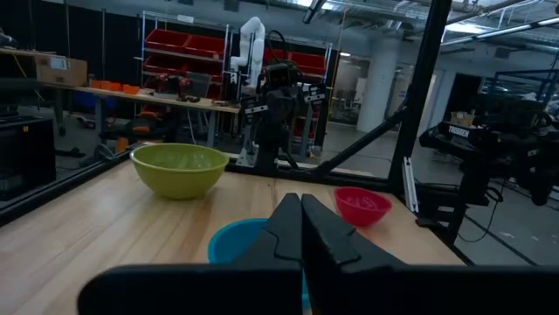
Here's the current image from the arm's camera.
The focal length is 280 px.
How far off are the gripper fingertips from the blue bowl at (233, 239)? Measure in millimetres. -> 274
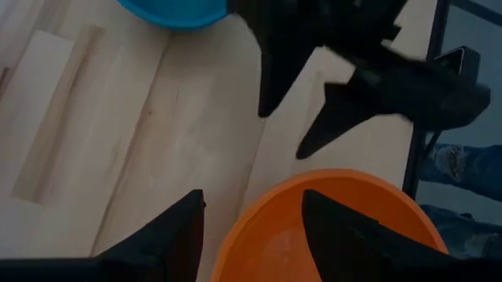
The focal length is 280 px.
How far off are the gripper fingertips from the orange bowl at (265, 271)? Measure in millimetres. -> 231
